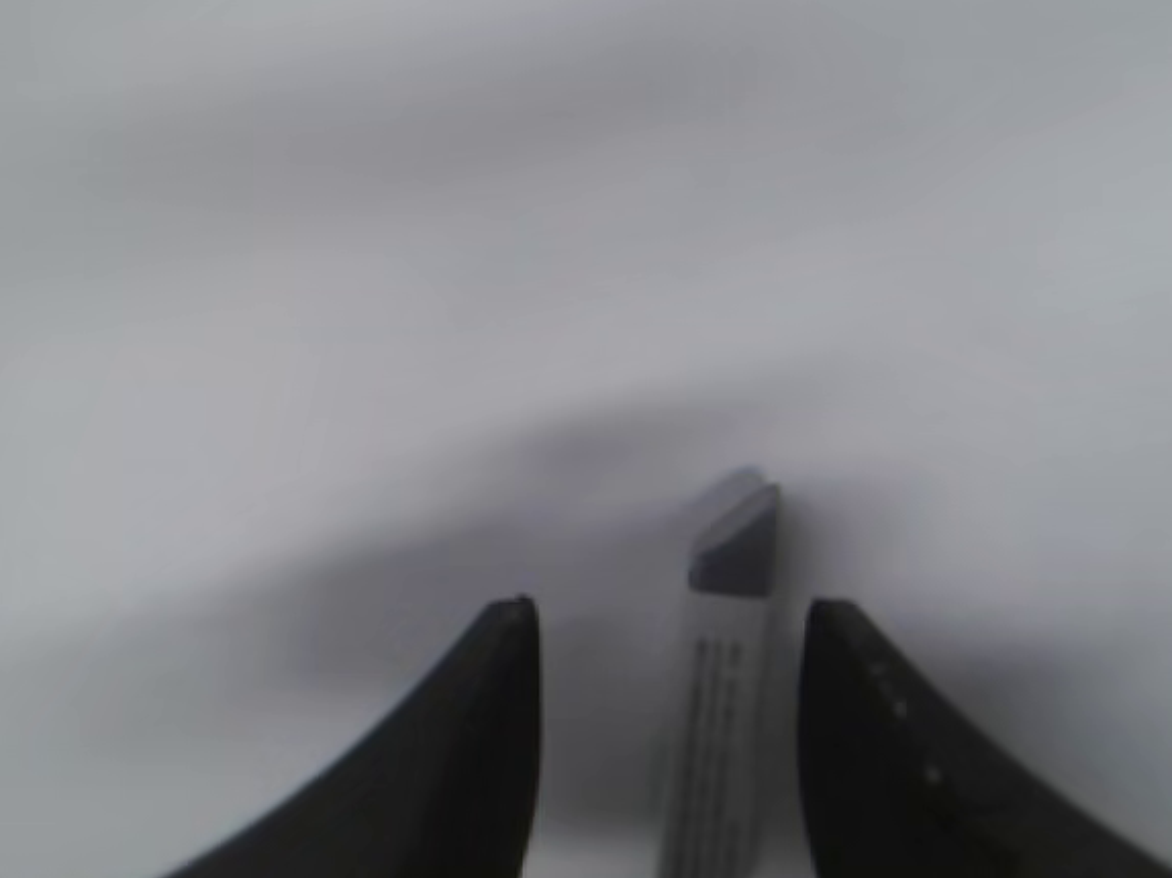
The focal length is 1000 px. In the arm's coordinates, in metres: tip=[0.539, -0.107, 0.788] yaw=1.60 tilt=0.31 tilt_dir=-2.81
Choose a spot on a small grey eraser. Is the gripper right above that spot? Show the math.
Small grey eraser: at (725, 727)
Going straight down, the gripper lands at: (665, 666)
Offset right in the picture ≈ 0.008 m
Offset up in the picture ≈ -0.006 m
Picture right, in the arm's axes = (cos(yaw), sin(yaw)) = (cos(1.60), sin(1.60)) = (-0.029, 1.000)
Picture up, in the arm's axes = (-sin(yaw), cos(yaw)) = (-1.000, -0.029)
Move = offset right × picture right + offset up × picture up = 0.008 × (-0.029, 1.000) + (-0.006) × (-1.000, -0.029) = (0.006, 0.008) m
New position = tip + move = (0.539, -0.107) + (0.006, 0.008) = (0.545, -0.099) m
Length of the move = √(0.006² + 0.008²) = 0.010 m
Lined up (within 0.02 m)? 0.010 < 0.02, so yes
